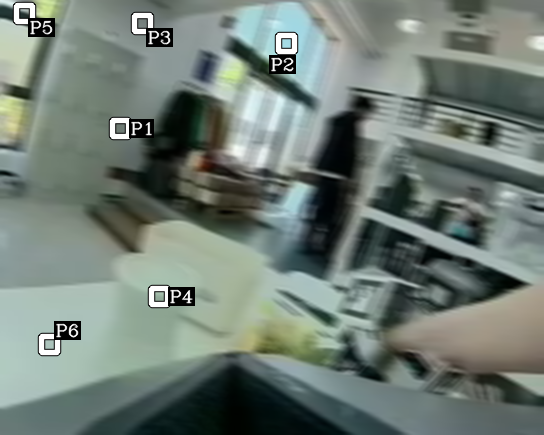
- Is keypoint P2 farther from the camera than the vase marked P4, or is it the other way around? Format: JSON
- {"value": "keypoint P2"}
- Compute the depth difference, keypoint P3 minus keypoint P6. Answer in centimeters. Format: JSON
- {"value_cm": 284}
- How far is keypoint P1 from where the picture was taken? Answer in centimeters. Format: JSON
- {"value_cm": 300}
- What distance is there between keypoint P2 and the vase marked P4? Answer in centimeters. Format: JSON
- {"value_cm": 637}
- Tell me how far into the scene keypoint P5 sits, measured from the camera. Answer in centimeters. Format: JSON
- {"value_cm": 226}
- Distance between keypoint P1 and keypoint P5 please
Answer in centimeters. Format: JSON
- {"value_cm": 175}
